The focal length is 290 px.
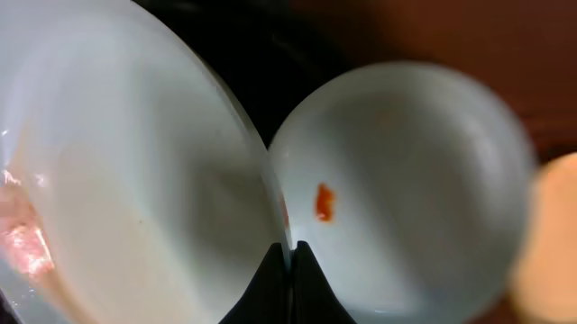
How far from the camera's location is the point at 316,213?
217 millimetres

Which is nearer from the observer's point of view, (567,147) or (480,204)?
(480,204)

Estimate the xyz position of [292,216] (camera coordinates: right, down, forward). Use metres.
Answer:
(0.005, 0.040, 0.211)

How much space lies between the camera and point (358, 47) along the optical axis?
23.7 cm

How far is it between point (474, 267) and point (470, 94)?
0.14 m

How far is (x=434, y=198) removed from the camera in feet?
0.77

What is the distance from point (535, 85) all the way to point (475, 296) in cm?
22.9

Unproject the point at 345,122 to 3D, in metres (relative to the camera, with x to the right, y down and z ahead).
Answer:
(0.044, -0.028, 0.215)

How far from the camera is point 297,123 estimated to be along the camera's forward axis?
204mm

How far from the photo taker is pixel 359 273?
0.23 metres

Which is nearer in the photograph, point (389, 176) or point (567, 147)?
point (389, 176)

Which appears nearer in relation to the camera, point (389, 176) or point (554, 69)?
point (389, 176)

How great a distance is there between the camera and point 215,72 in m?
0.20

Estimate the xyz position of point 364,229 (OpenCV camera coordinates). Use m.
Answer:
(0.062, 0.054, 0.230)

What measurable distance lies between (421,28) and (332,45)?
93 millimetres

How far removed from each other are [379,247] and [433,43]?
18.7 centimetres

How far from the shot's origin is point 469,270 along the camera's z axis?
232mm

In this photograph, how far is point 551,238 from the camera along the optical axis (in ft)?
0.98

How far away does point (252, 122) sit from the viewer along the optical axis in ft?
0.68

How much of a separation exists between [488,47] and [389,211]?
0.20 meters

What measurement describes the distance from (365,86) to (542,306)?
0.30 meters
